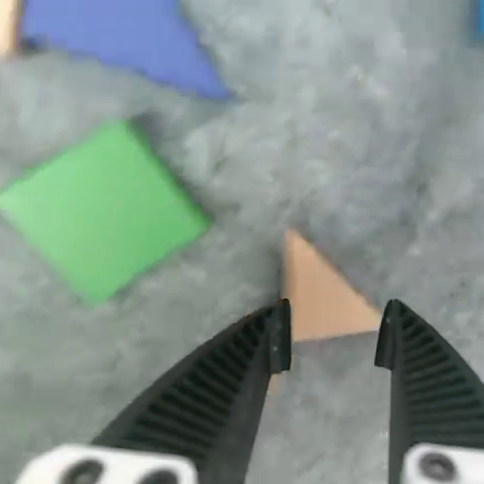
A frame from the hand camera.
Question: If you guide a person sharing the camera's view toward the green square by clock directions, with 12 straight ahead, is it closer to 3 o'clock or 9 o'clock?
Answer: 9 o'clock.

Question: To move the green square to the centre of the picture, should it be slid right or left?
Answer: Right.

